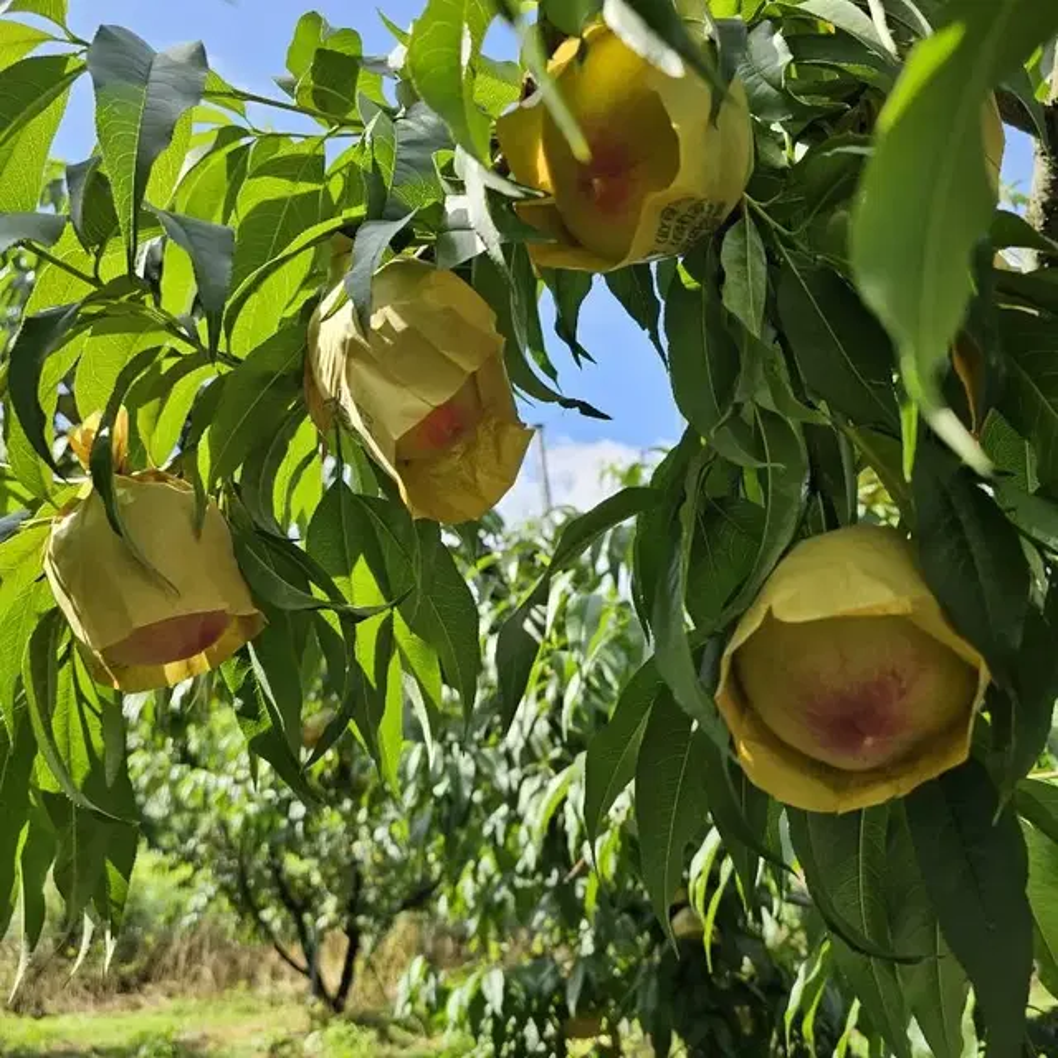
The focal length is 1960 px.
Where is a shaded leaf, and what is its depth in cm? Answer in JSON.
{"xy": [668, 800], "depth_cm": 82.6}
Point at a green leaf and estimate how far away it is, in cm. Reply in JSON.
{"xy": [675, 610], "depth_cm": 70.0}
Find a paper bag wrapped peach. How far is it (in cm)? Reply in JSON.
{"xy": [848, 675], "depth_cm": 68.1}
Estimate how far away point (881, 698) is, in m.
0.674
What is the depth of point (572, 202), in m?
0.725
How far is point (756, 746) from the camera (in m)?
0.696
